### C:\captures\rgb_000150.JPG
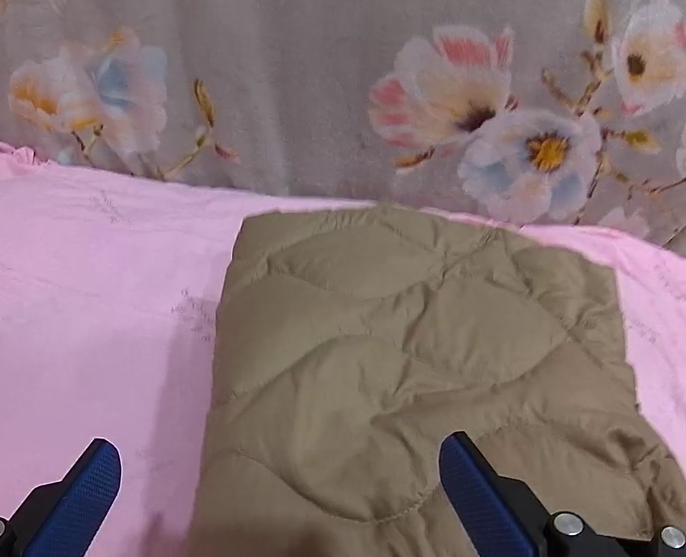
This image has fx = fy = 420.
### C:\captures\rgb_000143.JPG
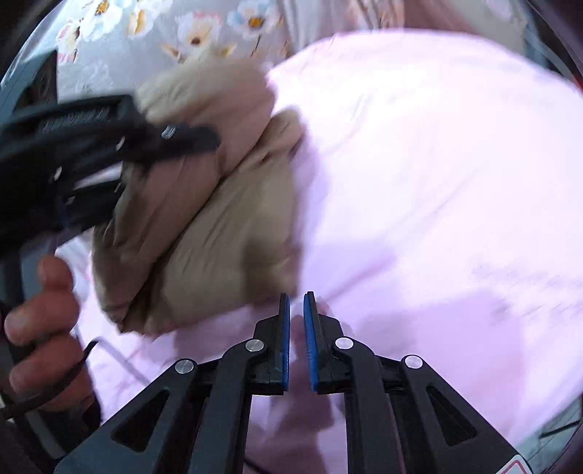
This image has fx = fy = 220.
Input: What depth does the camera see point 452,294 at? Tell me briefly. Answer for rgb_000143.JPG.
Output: The range from the camera to point 452,294 is 9.1 cm.
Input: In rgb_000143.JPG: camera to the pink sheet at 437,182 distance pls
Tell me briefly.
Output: The camera is separated from the pink sheet at 437,182 by 12.5 cm.
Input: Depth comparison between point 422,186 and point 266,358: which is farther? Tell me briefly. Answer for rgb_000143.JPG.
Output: Of point 422,186 and point 266,358, the more remote from the camera is point 422,186.
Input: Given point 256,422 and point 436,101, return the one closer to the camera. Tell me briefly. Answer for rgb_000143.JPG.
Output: Out of point 256,422 and point 436,101, closest to the camera is point 256,422.
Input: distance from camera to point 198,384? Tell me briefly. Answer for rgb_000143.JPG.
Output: Looking through the camera, point 198,384 is about 6.1 cm away.
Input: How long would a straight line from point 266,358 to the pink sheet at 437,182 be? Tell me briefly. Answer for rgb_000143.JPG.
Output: The estimated distance from the pink sheet at 437,182 to point 266,358 is 14.4 cm.
